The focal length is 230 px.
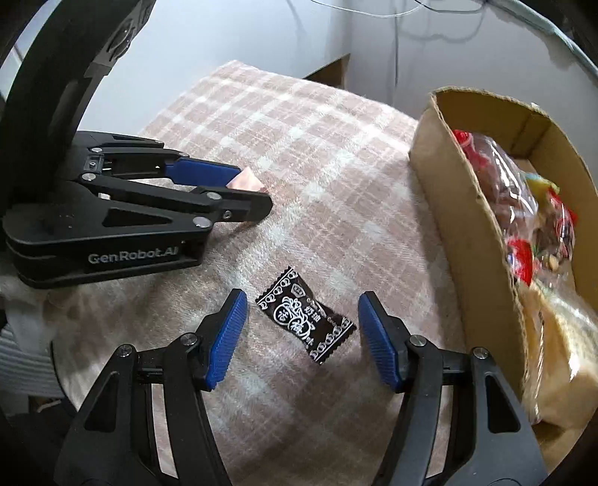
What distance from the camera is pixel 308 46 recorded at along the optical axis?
372mm

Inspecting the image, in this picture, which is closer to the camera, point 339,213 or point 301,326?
point 301,326

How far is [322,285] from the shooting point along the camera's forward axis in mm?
128

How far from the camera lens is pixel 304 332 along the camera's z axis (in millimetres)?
117

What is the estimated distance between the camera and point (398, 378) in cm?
6.1

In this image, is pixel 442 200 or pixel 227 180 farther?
pixel 227 180

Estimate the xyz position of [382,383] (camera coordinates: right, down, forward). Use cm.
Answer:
(4.5, 8.0, 10.2)

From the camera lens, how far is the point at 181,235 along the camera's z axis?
7.5 centimetres

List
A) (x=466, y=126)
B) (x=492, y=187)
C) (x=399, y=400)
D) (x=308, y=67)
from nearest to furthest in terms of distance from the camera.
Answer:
(x=492, y=187)
(x=399, y=400)
(x=466, y=126)
(x=308, y=67)

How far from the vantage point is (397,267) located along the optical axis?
0.412 feet

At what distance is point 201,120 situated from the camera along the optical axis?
0.670 feet

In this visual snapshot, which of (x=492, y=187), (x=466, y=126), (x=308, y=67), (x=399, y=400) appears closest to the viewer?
(x=492, y=187)

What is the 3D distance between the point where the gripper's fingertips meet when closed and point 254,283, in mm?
30

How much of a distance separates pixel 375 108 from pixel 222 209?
0.535ft

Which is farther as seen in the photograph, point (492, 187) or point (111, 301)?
point (111, 301)

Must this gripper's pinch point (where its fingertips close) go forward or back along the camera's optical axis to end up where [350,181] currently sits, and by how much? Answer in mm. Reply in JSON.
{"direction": "forward", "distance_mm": 22}

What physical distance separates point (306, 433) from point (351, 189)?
0.508ft

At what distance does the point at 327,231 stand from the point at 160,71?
30.7 cm

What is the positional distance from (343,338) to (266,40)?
449 mm

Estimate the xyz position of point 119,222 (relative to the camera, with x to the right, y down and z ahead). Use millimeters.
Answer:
(-62, -5, 61)

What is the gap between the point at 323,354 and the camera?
11.2 cm

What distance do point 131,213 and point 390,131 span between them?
0.606 feet

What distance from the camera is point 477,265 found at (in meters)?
0.082

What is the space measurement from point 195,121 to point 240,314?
0.204 meters

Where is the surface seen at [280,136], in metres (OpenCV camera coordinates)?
(-0.016, -0.082, 0.176)

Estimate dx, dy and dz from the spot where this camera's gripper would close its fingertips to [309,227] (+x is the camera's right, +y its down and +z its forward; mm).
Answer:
(5, -42, 13)

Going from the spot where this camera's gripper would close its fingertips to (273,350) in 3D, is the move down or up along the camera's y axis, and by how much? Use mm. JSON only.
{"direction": "down", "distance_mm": 26}
